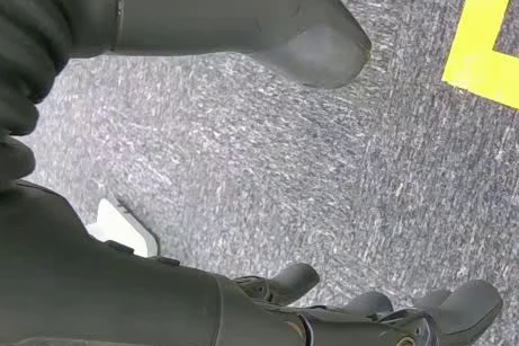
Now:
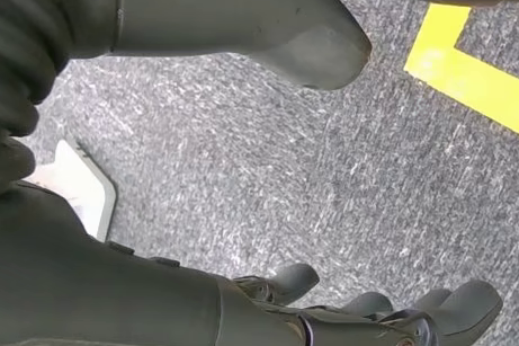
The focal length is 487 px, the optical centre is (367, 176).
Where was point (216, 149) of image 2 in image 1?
[255, 188]
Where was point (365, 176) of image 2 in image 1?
[412, 196]
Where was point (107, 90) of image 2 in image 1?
[144, 145]
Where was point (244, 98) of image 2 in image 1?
[280, 133]
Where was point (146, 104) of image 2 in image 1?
[183, 153]
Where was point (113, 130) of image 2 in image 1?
[151, 183]
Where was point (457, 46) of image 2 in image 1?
[496, 48]
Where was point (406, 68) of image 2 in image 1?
[445, 78]
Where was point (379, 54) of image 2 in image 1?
[415, 69]
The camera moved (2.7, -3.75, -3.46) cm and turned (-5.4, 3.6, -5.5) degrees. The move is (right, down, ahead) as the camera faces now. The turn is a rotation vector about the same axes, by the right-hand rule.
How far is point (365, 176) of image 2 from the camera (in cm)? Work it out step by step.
Same point in image 1: (412, 196)
Lens distortion: small
Corrected for the turn = (412, 196) rotated by (5.4, -3.6, 5.5) degrees = (381, 153)
Shift in y = 153 - 176 = -23 px
Pixels from centre = 153 - 176 = -23 px
Depth = (focal length · move down - pixels from centre · move ahead) / shift = (487 · (-3.75) - (-23) · (-3.46)) / (-23) = (-1826.25 - 79.58) / (-23) = -1905.83 / (-23) = 82.9 cm
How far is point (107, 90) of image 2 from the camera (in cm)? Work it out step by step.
Same point in image 1: (144, 145)
Lens distortion: small
Corrected for the turn = (144, 145) rotated by (5.4, -3.6, 5.5) degrees = (109, 73)
Shift in y = 73 - 90 = -17 px
Pixels from centre = 73 - 176 = -103 px
Depth = (focal length · move down - pixels from centre · move ahead) / shift = (487 · (-3.75) - (-103) · (-3.46)) / (-17) = (-1826.25 - 356.38) / (-17) = -2182.63 / (-17) = 128.4 cm
